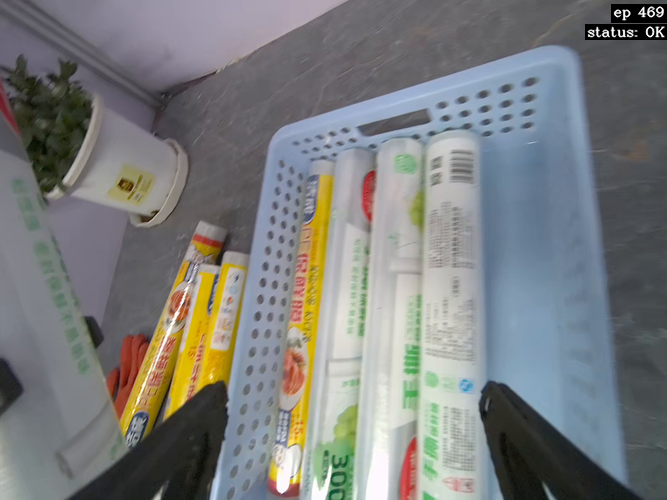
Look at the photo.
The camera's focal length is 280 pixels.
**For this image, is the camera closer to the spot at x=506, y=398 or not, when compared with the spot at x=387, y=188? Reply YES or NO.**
YES

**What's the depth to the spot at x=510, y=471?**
3.1 in

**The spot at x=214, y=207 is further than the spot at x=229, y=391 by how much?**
8.5 in

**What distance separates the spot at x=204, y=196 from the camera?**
18.9 in

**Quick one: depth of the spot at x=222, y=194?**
17.9 in

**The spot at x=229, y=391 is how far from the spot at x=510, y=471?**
8.7 in

